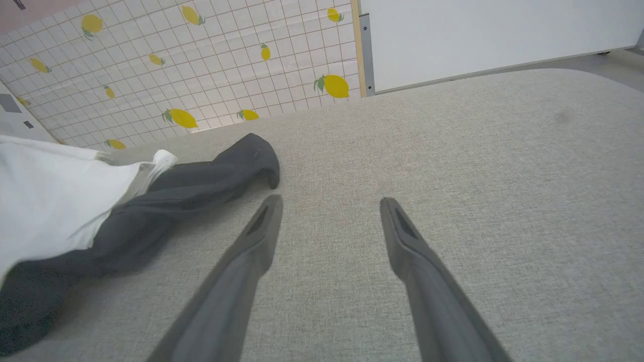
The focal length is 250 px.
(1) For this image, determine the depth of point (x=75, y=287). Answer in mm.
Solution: ~207 mm
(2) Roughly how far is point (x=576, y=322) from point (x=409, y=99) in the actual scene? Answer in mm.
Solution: ~298 mm
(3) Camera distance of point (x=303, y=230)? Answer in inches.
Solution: ~8.0 in
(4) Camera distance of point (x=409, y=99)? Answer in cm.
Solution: ~35.2 cm
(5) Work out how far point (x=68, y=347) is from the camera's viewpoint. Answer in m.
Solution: ~0.167 m
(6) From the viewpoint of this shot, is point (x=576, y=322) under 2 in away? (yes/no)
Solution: No
